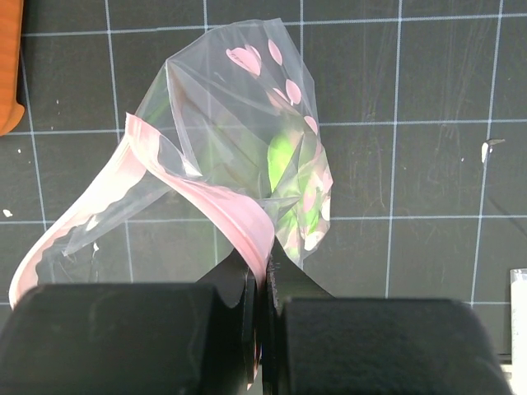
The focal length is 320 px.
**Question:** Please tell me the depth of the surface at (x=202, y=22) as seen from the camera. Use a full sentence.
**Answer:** The range from the camera to the surface at (x=202, y=22) is 35 cm.

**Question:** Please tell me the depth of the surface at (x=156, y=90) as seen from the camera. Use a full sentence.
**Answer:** The range from the camera to the surface at (x=156, y=90) is 37 cm.

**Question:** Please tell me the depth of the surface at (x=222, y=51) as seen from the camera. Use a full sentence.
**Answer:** The range from the camera to the surface at (x=222, y=51) is 37 cm.

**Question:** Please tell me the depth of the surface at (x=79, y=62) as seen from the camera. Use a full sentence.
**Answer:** The range from the camera to the surface at (x=79, y=62) is 36 cm.

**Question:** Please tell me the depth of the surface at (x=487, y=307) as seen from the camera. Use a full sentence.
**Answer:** The range from the camera to the surface at (x=487, y=307) is 39 cm.

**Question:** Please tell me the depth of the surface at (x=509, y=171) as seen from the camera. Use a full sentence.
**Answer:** The range from the camera to the surface at (x=509, y=171) is 36 cm.

